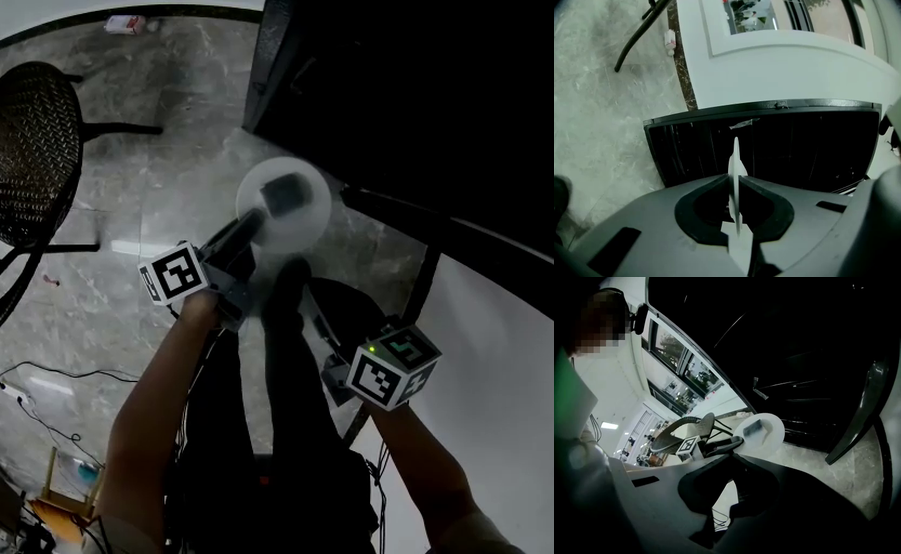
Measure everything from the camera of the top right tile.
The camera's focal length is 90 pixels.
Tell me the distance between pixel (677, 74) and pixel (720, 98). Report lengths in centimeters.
Best guess: 36.0 centimeters.
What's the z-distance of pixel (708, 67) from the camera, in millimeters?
That's 467 millimeters.
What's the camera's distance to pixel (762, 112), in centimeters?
Its depth is about 20.9 centimeters.
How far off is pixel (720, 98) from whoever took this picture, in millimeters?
It's 550 millimeters away.
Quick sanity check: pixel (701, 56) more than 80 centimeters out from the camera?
No
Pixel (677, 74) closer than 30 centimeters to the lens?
No
